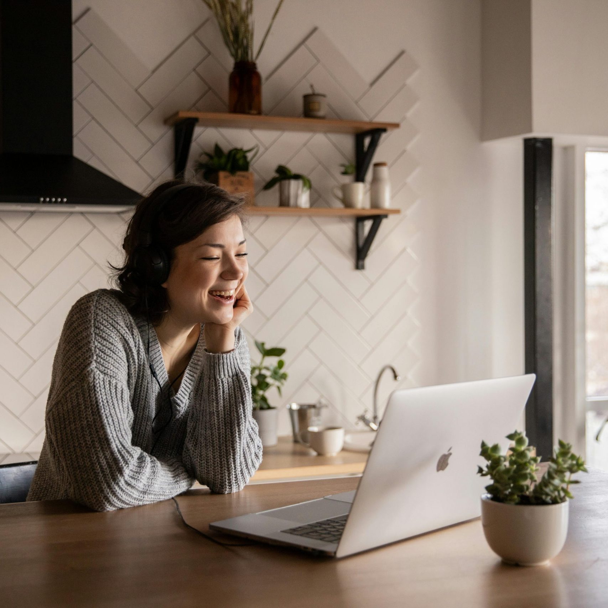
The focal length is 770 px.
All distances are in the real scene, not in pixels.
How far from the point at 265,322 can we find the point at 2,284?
3.11ft

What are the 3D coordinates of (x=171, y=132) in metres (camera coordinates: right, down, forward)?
(-0.48, -0.63, 2.80)

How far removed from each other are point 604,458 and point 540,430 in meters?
0.42

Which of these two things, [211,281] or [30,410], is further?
[30,410]

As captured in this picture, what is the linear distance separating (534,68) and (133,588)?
2592mm

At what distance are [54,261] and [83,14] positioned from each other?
870 millimetres

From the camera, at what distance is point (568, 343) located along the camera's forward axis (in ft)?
10.6

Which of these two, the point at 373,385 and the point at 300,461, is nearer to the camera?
the point at 300,461

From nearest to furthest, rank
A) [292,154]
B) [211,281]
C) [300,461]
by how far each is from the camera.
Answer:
1. [211,281]
2. [300,461]
3. [292,154]

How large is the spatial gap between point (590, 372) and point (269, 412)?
147cm

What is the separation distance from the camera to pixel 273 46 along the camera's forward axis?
2934 mm

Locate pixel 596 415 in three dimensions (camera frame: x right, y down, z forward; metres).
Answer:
(1.24, 0.48, 3.27)

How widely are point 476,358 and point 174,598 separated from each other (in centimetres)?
254

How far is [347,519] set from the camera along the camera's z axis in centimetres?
101

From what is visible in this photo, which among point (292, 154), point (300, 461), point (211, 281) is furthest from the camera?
point (292, 154)

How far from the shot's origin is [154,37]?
9.14 feet

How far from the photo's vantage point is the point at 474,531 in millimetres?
1155

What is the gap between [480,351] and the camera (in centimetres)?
326

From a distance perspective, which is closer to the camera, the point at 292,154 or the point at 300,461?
the point at 300,461

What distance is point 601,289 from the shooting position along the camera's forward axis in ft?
10.7

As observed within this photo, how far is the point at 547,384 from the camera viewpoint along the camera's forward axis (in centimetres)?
310

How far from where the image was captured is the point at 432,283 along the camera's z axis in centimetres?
319

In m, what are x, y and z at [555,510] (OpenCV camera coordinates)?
(0.31, 0.26, 0.96)
